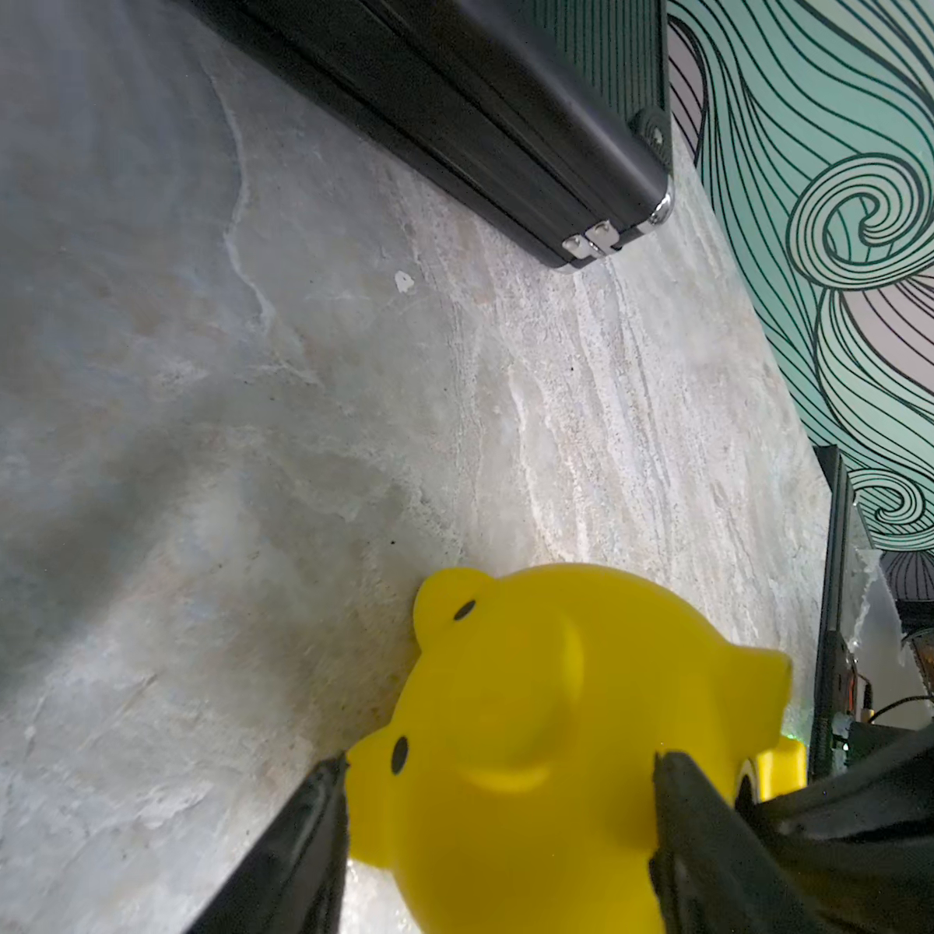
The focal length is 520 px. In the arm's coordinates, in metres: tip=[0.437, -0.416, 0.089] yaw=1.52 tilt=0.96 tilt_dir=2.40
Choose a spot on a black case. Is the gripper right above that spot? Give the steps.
Black case: pixel (486, 121)
Where the gripper would land: (313, 709)
Gap right in the picture ≈ 0.033 m
Gap up in the picture ≈ 0.181 m
Picture right, in the arm's axes = (cos(yaw), sin(yaw)) = (cos(1.52), sin(1.52)) = (0.051, 0.999)
Picture up, in the arm's axes = (-sin(yaw), cos(yaw)) = (-0.999, 0.051)
Move = gap right × picture right + gap up × picture up = 0.033 × (0.051, 0.999) + 0.181 × (-0.999, 0.051) = (-0.179, 0.042) m
Target = tip + move = (0.437, -0.416) + (-0.179, 0.042) = (0.258, -0.374) m
Distance to move = √((-0.179)² + 0.042²) = 0.184 m
Lined up (within 0.02 m)? 0.184 ≥ 0.02, so no
